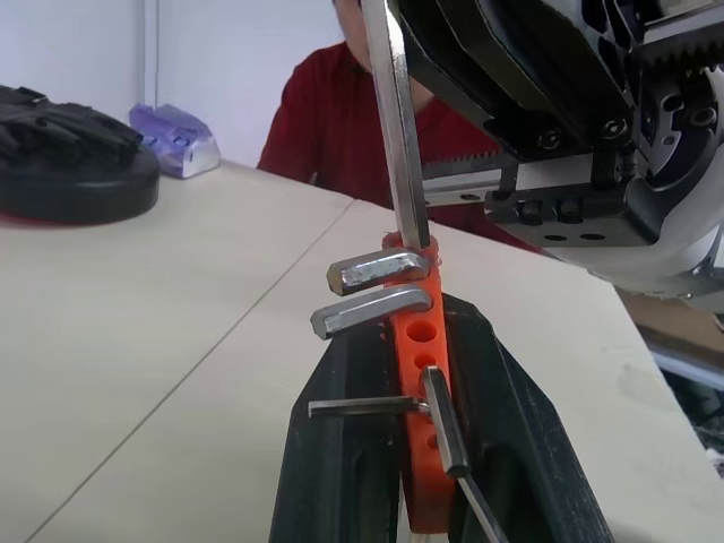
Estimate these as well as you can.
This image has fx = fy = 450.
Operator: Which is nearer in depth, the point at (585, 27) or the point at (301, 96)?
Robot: The point at (585, 27)
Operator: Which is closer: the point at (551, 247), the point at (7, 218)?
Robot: The point at (551, 247)
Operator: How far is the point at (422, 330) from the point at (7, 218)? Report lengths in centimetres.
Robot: ~49.1 centimetres
